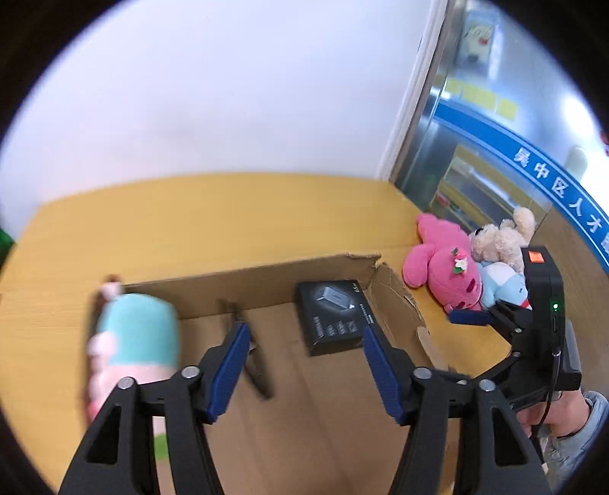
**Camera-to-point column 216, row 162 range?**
The distance between the camera and point column 216, row 162 comes out to 62.1 centimeters.

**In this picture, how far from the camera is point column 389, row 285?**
Measured from the camera, point column 389, row 285 is 36.8 centimeters away.

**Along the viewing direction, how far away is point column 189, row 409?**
Along the camera's viewing axis, point column 189, row 409 is 5.4 centimeters out.

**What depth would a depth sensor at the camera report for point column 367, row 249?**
The scene depth at point column 367, row 249 is 51.9 centimeters.

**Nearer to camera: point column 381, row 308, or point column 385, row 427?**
Depth-wise, of point column 381, row 308 and point column 385, row 427, the nearer is point column 385, row 427.

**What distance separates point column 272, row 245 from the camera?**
The z-distance from the camera to point column 272, row 245 is 46.0 centimeters.

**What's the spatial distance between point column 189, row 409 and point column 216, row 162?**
The actual distance between point column 189, row 409 and point column 216, row 162 is close to 70.6 centimeters.

